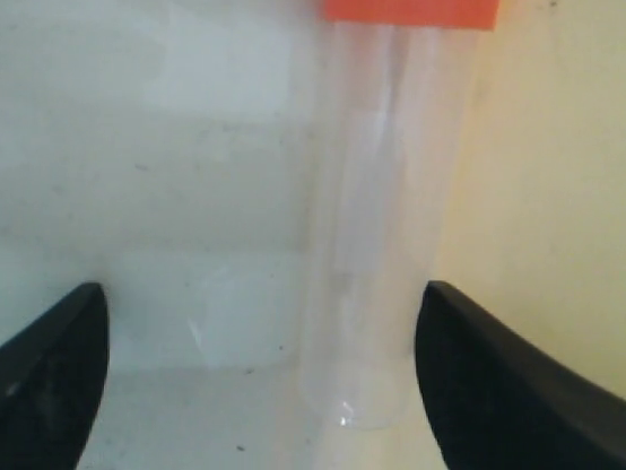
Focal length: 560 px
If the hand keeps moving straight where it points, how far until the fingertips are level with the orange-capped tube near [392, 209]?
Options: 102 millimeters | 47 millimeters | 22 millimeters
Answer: 22 millimeters
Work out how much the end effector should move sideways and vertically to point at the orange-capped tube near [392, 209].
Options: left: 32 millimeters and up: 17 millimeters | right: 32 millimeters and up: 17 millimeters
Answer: right: 32 millimeters and up: 17 millimeters
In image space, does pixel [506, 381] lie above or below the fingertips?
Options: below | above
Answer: below
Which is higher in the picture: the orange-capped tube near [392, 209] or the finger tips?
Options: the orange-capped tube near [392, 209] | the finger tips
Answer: the orange-capped tube near [392, 209]
